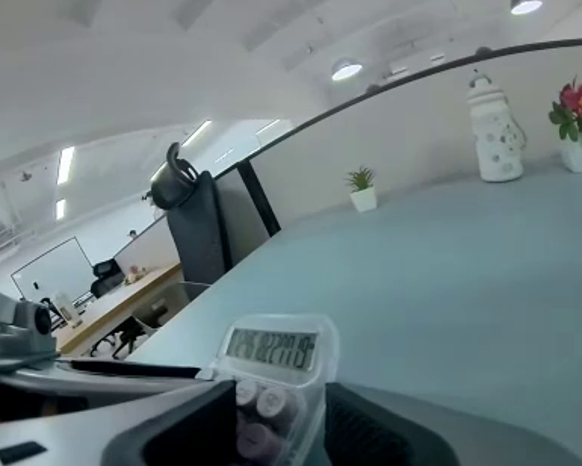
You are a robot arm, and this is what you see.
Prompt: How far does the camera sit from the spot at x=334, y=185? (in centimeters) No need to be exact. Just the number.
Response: 62

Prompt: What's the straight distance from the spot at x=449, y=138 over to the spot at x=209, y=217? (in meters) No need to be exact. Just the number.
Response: 0.66

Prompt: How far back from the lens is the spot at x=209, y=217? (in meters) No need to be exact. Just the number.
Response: 0.67

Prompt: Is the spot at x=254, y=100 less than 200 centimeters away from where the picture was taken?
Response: nope

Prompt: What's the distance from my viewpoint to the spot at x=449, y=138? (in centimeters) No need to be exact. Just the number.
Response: 44

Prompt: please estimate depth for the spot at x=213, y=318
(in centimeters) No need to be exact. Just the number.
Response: 31

